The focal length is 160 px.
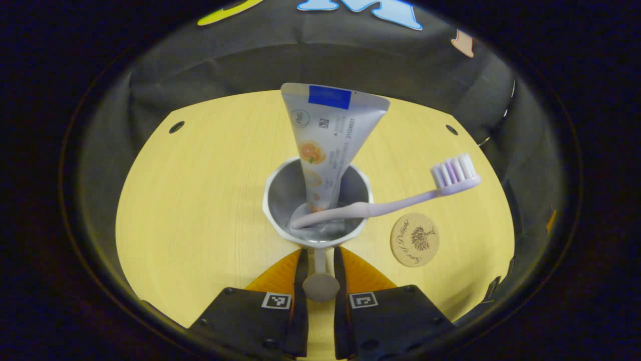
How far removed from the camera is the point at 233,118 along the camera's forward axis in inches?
12.79

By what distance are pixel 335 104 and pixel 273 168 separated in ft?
0.685

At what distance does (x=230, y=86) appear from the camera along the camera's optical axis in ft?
1.261

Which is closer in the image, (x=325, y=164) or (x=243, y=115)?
(x=325, y=164)

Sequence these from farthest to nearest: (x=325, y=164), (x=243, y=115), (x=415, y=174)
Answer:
1. (x=243, y=115)
2. (x=415, y=174)
3. (x=325, y=164)

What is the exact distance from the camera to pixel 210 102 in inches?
15.01

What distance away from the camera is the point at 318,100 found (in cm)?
6.6

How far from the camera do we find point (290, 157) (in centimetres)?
27.0

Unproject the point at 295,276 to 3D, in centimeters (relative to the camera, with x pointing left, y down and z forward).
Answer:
(1.7, 7.1, 9.3)

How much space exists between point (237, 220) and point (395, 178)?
27.3 cm

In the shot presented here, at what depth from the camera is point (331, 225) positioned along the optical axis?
17.4cm

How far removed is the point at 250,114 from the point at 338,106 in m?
0.356

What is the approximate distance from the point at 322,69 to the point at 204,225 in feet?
1.737

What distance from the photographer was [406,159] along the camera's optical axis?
0.954 feet

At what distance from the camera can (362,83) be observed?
0.406 m

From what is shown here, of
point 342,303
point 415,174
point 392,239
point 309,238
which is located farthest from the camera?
point 415,174

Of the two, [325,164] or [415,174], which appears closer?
[325,164]

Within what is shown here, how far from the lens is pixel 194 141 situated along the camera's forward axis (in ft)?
0.923

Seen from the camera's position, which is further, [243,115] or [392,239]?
[243,115]

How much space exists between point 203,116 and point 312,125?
0.465m

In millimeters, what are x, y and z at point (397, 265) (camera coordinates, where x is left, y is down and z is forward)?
(-115, 136, 188)

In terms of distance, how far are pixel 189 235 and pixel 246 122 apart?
0.292 metres

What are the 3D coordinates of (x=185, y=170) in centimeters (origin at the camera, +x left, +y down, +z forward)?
(27.4, -3.3, 24.1)
